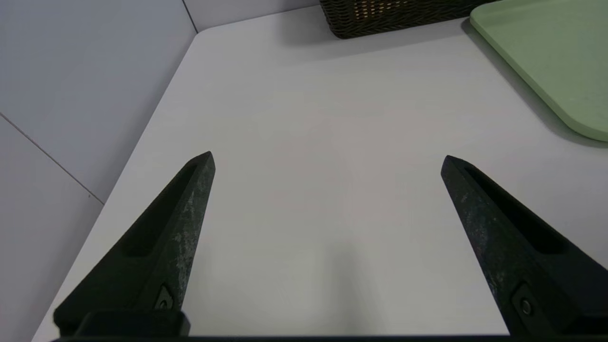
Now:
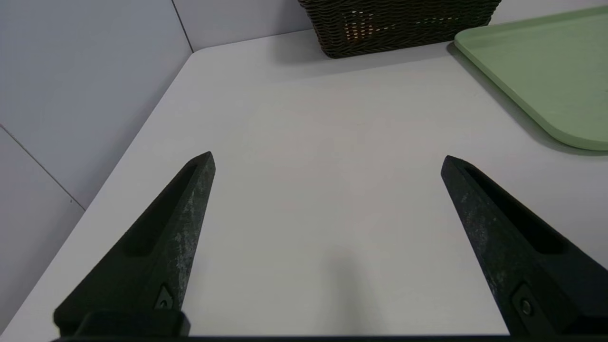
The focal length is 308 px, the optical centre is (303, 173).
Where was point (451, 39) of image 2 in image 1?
[466, 15]
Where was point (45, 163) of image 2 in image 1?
[62, 161]
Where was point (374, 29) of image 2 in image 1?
[385, 7]
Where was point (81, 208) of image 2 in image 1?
[100, 202]
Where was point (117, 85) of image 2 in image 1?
[124, 75]
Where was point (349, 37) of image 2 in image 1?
[359, 16]
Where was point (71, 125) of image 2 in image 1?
[83, 121]
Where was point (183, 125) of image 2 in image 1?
[192, 114]
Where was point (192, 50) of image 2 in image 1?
[196, 31]
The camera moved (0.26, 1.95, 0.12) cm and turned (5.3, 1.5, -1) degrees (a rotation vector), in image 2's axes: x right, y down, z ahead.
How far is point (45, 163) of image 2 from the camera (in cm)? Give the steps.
Match in image 1: (62, 161)
Lens distortion: small
Without the rotation = (62, 161) rotated by (-5.3, -1.5, 1) degrees = (49, 185)
Shift in y = 185 − 163 = 22 px
Pixels from centre = 185 − 173 = 12 px
Depth = (focal length × move down − pixels from centre × move ahead) ÷ shift = (308 × 1.95 − 12 × 0.12) ÷ 22 = (600.6 − 1.44) ÷ 22 = 599.16 ÷ 22 = 27.2 cm
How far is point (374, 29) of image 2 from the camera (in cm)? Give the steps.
Match in image 1: (385, 7)
Lens distortion: small
Without the rotation = (385, 7) rotated by (-5.3, -1.5, 1) degrees = (376, 44)
Shift in y = 44 − 29 = 15 px
Pixels from centre = 44 − 173 = -129 px
Depth = (focal length × move down − pixels from centre × move ahead) ÷ shift = (308 × 1.95 − (-129) × 0.12) ÷ 15 = (600.6 − (-15.48)) ÷ 15 = 616.08 ÷ 15 = 41.1 cm
